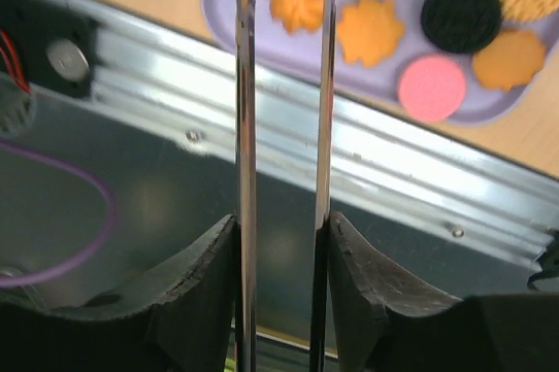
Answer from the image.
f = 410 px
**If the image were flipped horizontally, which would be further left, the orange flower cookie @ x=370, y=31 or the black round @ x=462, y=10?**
the black round

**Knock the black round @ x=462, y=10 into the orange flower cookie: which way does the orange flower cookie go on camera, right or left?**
left

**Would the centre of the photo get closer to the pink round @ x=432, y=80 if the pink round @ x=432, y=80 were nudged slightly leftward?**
yes

